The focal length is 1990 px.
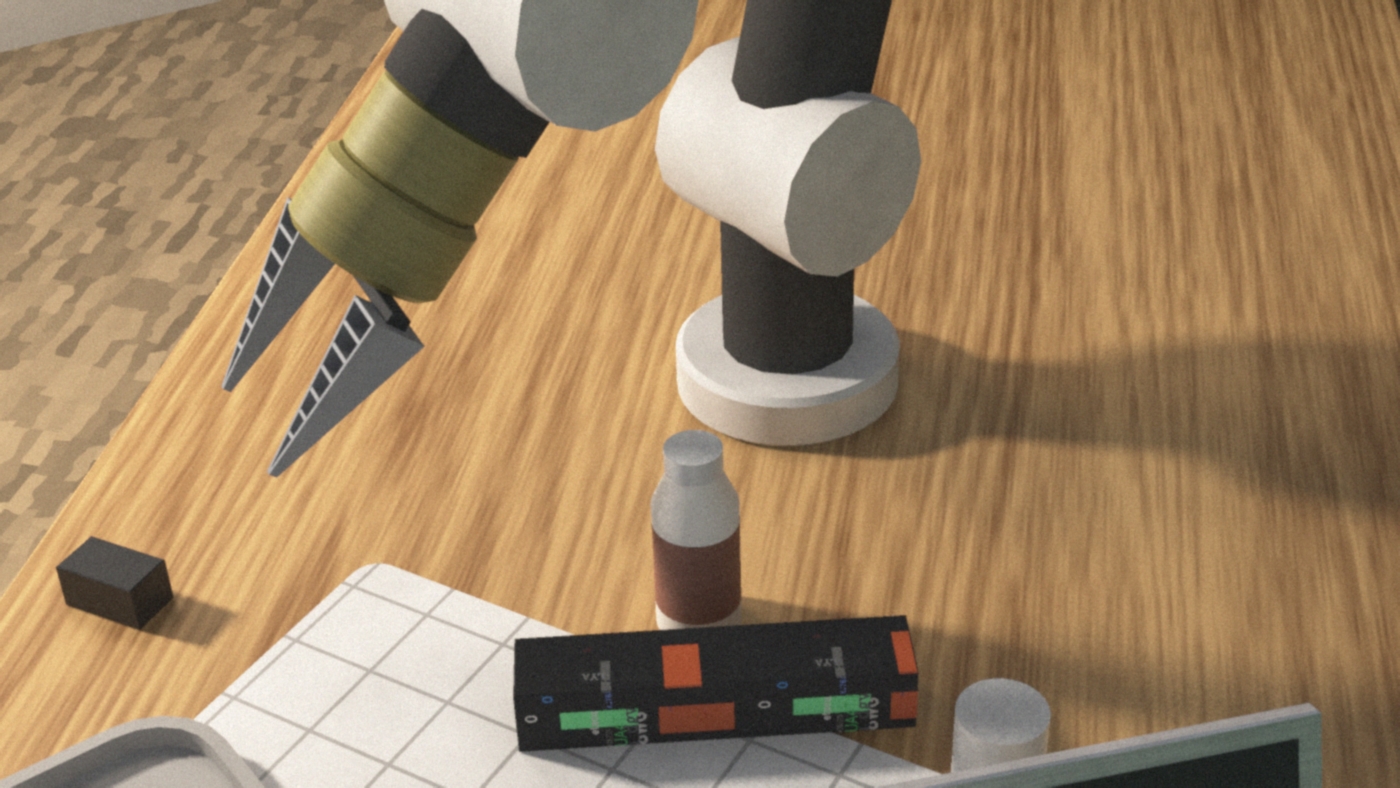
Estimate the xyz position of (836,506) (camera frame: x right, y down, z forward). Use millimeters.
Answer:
(78, 64, 1133)

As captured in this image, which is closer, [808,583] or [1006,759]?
[1006,759]

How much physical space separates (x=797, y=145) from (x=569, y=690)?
32.0 cm

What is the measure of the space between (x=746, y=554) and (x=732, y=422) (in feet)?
0.346

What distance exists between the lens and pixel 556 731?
97.0 cm

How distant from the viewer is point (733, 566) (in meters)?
1.022

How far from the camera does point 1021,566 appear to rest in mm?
1086

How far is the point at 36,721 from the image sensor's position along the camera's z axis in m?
1.008

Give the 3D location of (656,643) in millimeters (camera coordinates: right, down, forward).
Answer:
(-21, 123, 984)

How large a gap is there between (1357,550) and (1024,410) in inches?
8.41

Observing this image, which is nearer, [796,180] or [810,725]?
[810,725]

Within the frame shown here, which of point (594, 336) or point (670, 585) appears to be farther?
point (594, 336)

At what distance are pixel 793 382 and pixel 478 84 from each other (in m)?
0.343

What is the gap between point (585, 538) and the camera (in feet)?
3.660

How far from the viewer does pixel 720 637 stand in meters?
0.986

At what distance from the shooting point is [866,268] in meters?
1.343

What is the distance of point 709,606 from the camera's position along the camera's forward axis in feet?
3.364
